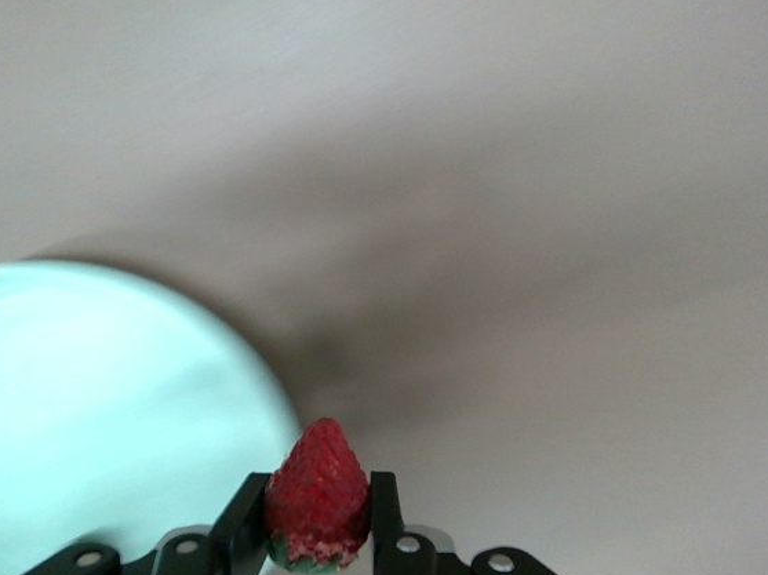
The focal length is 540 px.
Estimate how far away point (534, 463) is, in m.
0.272
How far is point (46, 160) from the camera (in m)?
0.213
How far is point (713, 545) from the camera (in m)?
0.295
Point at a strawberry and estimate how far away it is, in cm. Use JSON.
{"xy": [316, 501], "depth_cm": 13.7}
